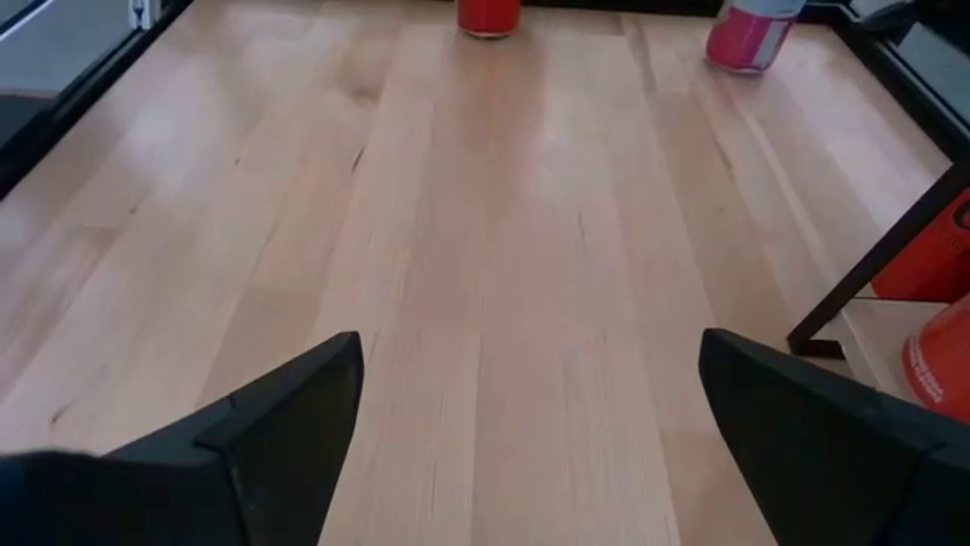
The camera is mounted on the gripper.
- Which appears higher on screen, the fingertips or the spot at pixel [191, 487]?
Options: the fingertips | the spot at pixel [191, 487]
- the fingertips
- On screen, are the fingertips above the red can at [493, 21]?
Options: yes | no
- no
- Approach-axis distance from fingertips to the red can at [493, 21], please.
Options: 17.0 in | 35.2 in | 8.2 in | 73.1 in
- 17.0 in
